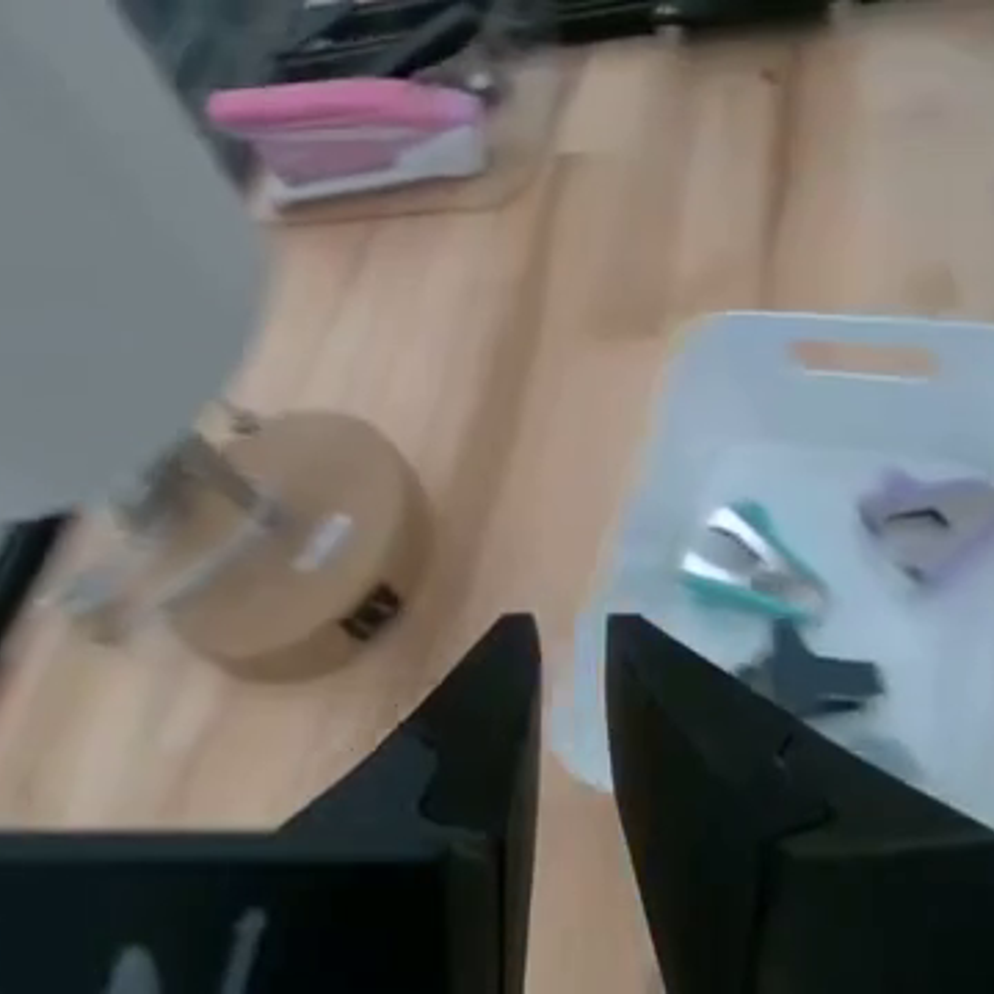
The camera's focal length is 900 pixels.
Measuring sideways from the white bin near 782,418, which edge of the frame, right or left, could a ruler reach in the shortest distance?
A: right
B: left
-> A: right
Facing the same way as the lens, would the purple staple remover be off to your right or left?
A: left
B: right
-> B: right
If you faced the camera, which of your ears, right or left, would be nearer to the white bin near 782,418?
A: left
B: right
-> A: left
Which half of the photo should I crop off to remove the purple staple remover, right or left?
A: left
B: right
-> B: right
